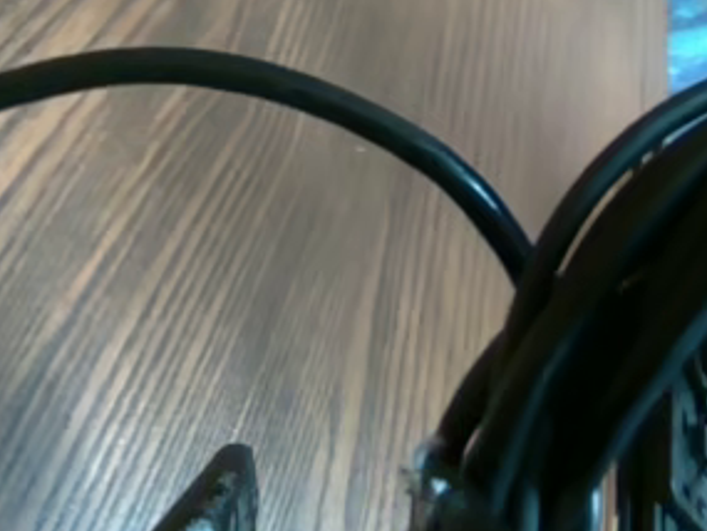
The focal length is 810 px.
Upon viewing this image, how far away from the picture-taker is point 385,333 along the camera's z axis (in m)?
0.282

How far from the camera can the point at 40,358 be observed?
18.0 cm

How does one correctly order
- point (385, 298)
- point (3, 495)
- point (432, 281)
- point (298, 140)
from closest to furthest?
1. point (3, 495)
2. point (298, 140)
3. point (385, 298)
4. point (432, 281)

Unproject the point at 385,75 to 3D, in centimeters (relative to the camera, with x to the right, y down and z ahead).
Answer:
(1.3, -7.5, 31.3)

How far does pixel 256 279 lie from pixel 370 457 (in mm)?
72

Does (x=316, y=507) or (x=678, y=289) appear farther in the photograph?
(x=316, y=507)

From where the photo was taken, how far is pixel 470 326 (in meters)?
0.326

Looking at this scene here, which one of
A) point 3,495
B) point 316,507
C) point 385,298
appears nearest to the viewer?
point 3,495

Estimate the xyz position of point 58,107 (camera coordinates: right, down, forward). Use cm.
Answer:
(-7.2, -3.9, 19.4)

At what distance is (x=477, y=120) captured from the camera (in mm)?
367

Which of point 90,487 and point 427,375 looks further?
point 427,375

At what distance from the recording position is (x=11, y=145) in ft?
0.599

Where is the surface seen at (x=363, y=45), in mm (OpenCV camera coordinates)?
(4, -84, 304)

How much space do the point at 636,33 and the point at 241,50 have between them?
1.438 feet

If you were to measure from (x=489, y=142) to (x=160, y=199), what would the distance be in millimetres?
199

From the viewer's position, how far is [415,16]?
1.114 feet

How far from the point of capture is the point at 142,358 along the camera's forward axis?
201 millimetres

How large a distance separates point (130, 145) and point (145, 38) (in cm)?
3.3

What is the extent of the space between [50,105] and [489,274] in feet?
0.683

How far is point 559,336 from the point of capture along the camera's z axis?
0.090 metres

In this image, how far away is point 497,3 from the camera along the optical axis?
16.17 inches

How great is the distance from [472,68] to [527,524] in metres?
0.306

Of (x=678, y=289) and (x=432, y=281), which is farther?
(x=432, y=281)
